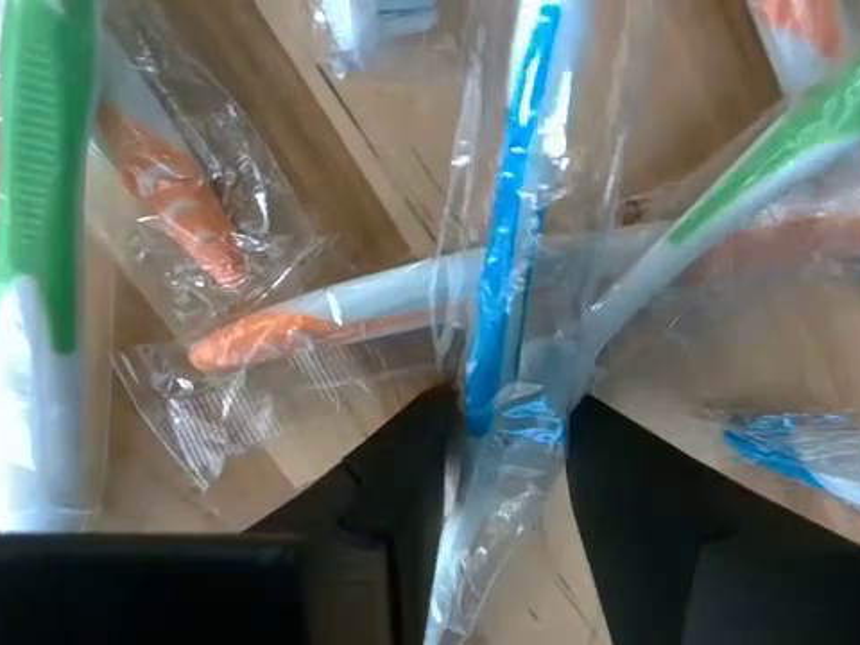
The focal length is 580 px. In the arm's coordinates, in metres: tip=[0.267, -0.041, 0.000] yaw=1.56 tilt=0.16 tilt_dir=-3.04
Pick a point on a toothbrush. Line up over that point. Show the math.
Toothbrush: at (31, 346)
Spot straight below the gripper: (508, 428)
Offset right in the image ≈ -0.075 m
Offset up in the image ≈ 0.019 m
Image right, in the arm's axes = (cos(yaw), sin(yaw)) = (cos(1.56), sin(1.56)) = (0.011, 1.000)
Image up, in the arm's axes = (-sin(yaw), cos(yaw)) = (-1.000, 0.011)
Move = offset right × image right + offset up × image up = -0.075 × (0.011, 1.000) + 0.019 × (-1.000, 0.011) = (-0.020, -0.075) m
Target = tip + move = (0.267, -0.041) + (-0.020, -0.075) = (0.247, -0.116) m
Distance to move = √((-0.020)² + (-0.075)²) = 0.078 m
Lined up before moving (within 0.02 m)? 0.078 ≥ 0.02, so no
